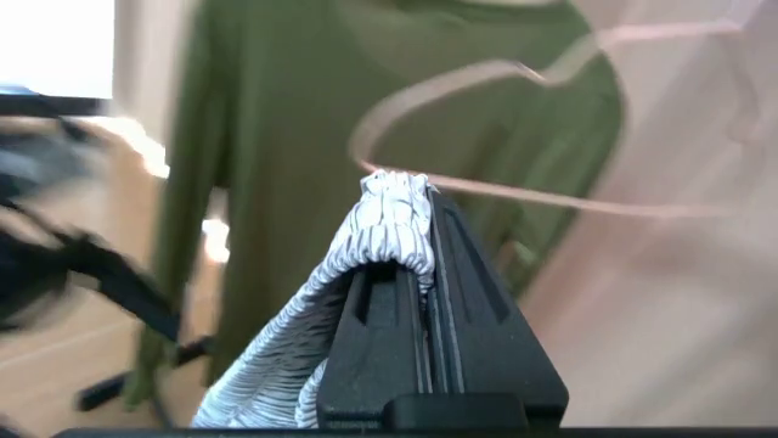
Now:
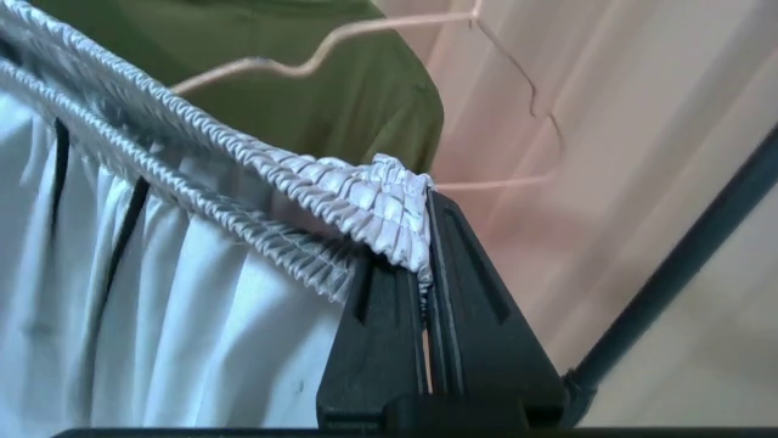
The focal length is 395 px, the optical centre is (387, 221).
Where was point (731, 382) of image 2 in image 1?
out of view
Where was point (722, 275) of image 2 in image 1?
out of view
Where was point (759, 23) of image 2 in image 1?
out of view
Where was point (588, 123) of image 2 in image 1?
out of view
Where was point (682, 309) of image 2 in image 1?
out of view
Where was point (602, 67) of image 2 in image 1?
out of view
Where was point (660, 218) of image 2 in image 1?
out of view
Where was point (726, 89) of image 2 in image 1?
out of view
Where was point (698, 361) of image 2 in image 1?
out of view
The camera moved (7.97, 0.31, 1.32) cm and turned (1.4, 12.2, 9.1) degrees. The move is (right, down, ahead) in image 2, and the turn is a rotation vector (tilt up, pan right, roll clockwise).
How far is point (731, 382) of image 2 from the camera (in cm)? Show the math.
Same point in image 1: out of view, so can't triangulate
Estimated depth: about 48.4 cm
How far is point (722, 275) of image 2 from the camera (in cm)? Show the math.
Same point in image 1: out of view, so can't triangulate
Estimated depth: about 45.4 cm
